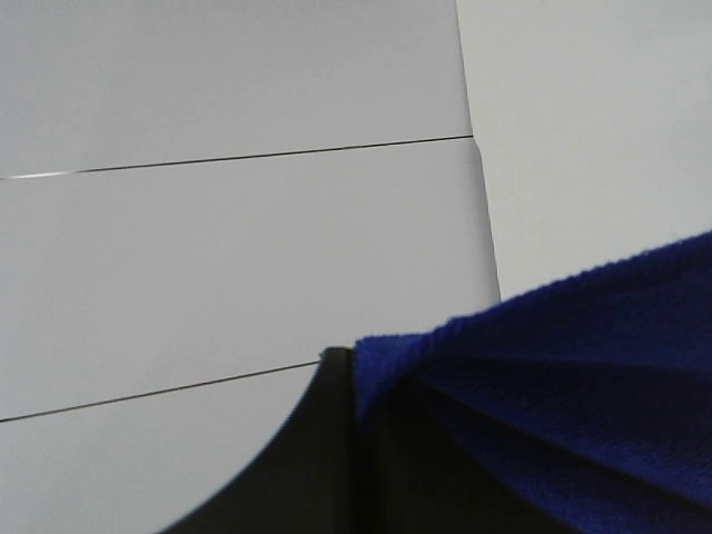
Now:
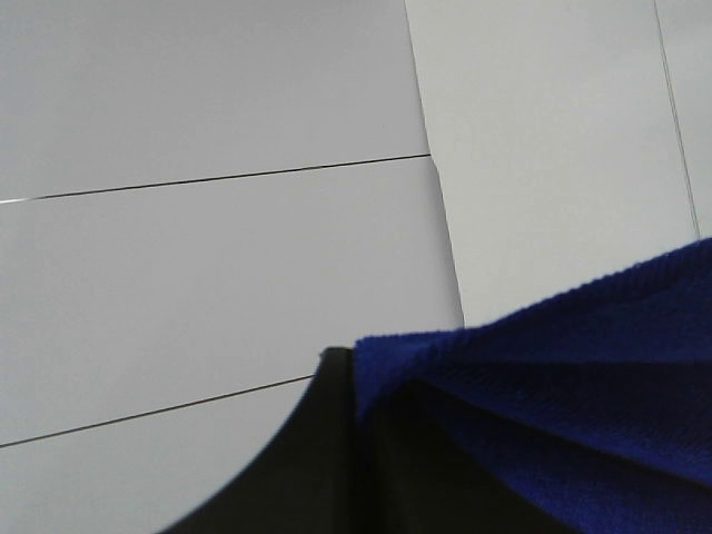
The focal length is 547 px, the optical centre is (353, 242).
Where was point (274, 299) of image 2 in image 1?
[309, 279]
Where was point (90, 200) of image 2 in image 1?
[131, 175]
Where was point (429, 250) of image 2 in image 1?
[468, 235]
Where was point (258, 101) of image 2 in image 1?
[298, 79]
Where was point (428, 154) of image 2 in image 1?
[471, 135]
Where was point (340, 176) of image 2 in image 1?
[379, 156]
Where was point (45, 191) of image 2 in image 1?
[87, 165]
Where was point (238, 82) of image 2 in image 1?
[279, 59]
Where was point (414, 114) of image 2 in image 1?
[456, 94]
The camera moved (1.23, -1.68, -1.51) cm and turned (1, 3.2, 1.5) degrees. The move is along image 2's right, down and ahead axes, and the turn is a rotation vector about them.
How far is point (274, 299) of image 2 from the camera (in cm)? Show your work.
Match in image 1: (309, 279)
Lens distortion: small
Corrected for the turn = (309, 279) rotated by (-1, -3.2, -1.5) degrees = (279, 290)
Disparity in y = 290 - 299 = -9 px, too small to triangulate
Depth by eye ≈ 103.9 cm
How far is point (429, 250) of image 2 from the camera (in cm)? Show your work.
Match in image 1: (468, 235)
Lens distortion: small
Corrected for the turn = (468, 235) rotated by (-1, -3.2, -1.5) degrees = (436, 242)
Disparity in y = 242 - 250 = -8 px, too small to triangulate
Depth by eye ≈ 112.5 cm
